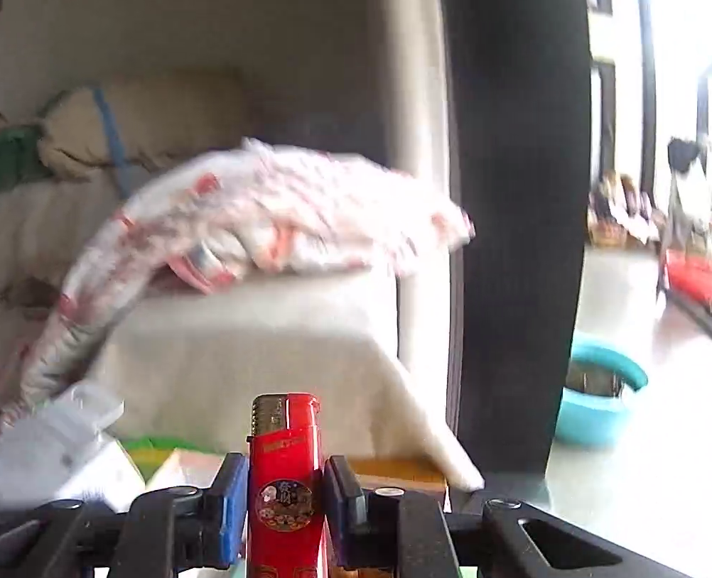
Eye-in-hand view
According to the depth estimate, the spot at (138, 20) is 109.1cm from the camera.
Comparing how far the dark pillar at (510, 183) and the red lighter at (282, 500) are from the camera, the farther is the dark pillar.
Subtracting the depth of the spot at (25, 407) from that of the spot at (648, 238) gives 231.6cm.
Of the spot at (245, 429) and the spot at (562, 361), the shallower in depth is the spot at (245, 429).
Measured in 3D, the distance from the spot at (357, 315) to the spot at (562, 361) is 75.1cm.
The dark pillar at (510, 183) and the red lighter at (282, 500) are 86.0cm apart.
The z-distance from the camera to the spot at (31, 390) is 50.6cm.
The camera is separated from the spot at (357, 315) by 44.3cm.
